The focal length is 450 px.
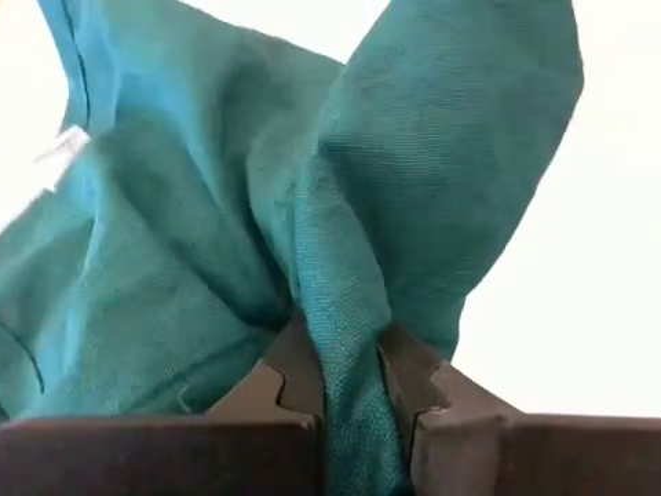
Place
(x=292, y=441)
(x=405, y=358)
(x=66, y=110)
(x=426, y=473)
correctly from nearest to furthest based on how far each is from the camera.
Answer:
1. (x=292, y=441)
2. (x=426, y=473)
3. (x=405, y=358)
4. (x=66, y=110)

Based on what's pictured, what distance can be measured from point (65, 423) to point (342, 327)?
0.181ft

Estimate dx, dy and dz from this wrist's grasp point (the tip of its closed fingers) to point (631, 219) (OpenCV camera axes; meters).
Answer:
(0.108, -0.030, 0.061)

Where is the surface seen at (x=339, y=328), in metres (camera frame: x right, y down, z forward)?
(0.001, 0.015, 0.083)

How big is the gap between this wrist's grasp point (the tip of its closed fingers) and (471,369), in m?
0.07

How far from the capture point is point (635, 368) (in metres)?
0.16

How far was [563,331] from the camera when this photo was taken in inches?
6.31

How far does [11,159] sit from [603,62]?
9.83 inches

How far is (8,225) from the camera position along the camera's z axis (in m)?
0.17

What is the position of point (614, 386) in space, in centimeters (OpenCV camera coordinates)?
(9.5, 4.7, 15.5)

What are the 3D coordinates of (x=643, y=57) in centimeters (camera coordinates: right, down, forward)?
(12.7, -7.8, 19.0)

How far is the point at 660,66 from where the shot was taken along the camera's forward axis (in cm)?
18.9

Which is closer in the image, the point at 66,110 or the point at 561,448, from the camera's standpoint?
the point at 561,448

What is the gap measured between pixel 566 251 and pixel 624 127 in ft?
0.19

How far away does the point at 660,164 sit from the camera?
6.98 inches

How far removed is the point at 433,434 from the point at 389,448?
17 mm

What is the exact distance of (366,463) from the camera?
2.94 inches

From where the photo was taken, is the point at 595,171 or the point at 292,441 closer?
the point at 292,441

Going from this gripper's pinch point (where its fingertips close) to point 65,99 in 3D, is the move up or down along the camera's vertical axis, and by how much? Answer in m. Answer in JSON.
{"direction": "up", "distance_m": 0.085}

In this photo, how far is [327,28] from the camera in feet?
0.64

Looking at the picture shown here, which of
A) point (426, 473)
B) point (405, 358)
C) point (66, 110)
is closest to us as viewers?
point (426, 473)

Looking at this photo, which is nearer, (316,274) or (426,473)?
(426,473)

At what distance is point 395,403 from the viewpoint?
0.07 m

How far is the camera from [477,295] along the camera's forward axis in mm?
164

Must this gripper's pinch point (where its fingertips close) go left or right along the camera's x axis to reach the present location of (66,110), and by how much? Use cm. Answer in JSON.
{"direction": "left", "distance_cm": 11.7}

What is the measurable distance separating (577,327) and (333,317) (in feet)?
0.38
